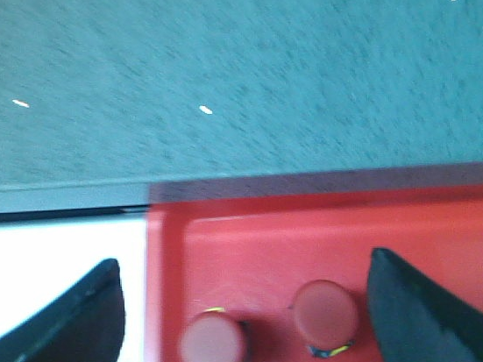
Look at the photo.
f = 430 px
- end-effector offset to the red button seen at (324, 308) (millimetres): right: 44, down: 90, forward: 106
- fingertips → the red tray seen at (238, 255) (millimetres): 226
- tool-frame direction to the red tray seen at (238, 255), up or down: down
